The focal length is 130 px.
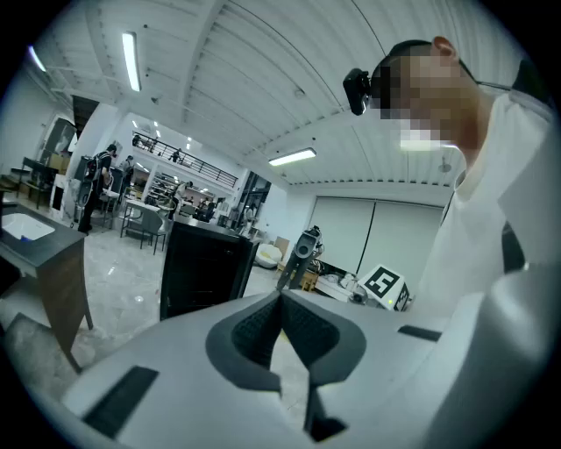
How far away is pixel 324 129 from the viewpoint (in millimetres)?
1761

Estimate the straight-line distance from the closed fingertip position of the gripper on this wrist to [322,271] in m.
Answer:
3.31

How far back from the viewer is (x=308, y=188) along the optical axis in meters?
4.08

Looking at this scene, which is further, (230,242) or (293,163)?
(293,163)

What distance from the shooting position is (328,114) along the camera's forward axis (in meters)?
1.50

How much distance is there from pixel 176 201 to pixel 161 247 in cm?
191.8

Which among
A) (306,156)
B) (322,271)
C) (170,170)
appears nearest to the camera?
(306,156)

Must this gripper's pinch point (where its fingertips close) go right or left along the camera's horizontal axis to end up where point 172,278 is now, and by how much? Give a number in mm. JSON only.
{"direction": "left", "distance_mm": 566}

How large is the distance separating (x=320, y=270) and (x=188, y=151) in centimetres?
775.8

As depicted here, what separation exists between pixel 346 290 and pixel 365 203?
2.11m

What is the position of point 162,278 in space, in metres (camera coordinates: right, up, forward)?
(-0.537, -0.246, 0.463)

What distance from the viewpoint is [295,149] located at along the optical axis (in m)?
2.59

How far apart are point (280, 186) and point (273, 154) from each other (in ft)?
5.03

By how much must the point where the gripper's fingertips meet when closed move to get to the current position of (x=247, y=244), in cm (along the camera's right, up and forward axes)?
(-18.5, -5.3, 59.7)

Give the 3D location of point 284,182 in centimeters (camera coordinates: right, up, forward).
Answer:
(15.1, 145.9, 447.2)

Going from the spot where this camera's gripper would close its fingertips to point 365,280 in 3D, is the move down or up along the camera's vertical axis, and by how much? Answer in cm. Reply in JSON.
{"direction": "down", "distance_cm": 5.7}

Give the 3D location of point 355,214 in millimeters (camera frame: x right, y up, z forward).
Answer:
(1886, 259, 3048)

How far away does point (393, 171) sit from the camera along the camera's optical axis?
2.06 metres

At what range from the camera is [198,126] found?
8.001ft

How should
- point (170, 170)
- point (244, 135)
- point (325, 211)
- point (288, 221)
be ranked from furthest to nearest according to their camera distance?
point (170, 170) → point (288, 221) → point (325, 211) → point (244, 135)

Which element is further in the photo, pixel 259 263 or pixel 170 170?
pixel 170 170

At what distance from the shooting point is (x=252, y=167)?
3716 mm

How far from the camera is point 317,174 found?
3.43m

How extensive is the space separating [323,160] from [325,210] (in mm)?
1413

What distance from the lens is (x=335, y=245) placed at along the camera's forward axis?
3.21 meters

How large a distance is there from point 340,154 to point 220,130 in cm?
267.8

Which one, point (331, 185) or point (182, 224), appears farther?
point (331, 185)
